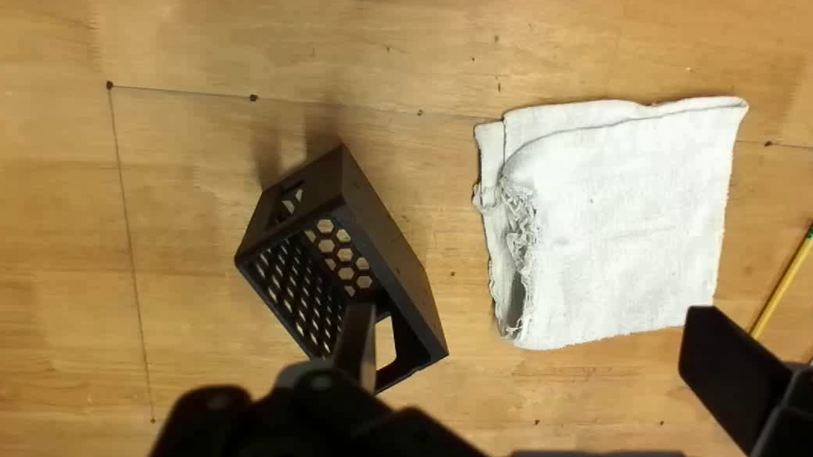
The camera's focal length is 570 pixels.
the white towel at (x=598, y=201) how wide
=> That'd be about 21.7 cm.
please estimate depth for the white towel at (x=598, y=201)
=> 49.2 cm from the camera.
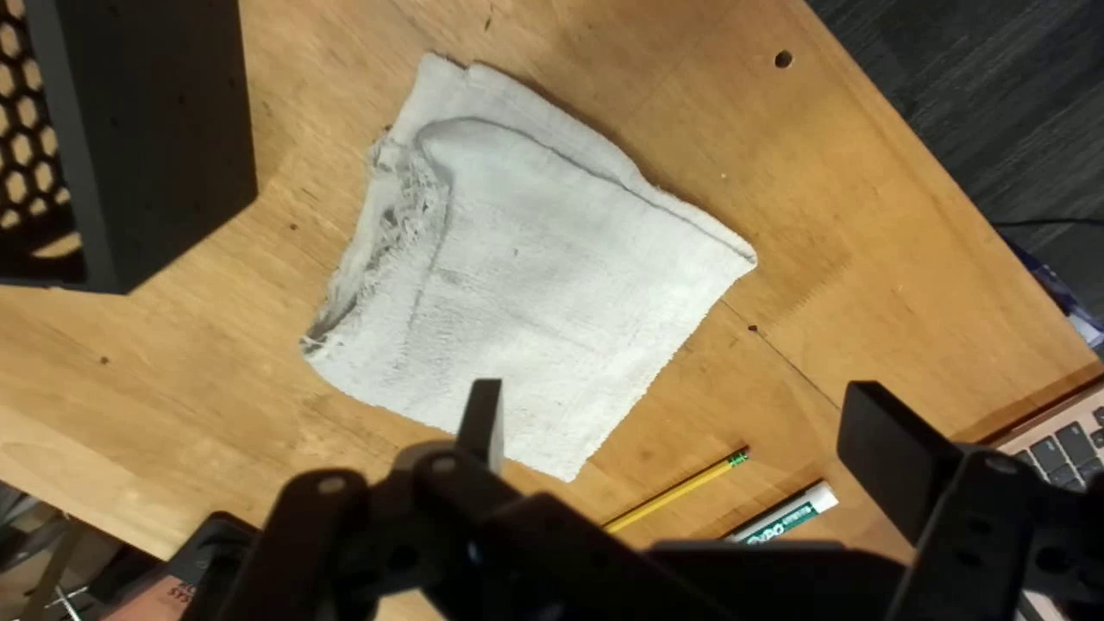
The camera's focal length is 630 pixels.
please estimate depth for the white towel at (x=535, y=274)
=> 38.6 cm from the camera.
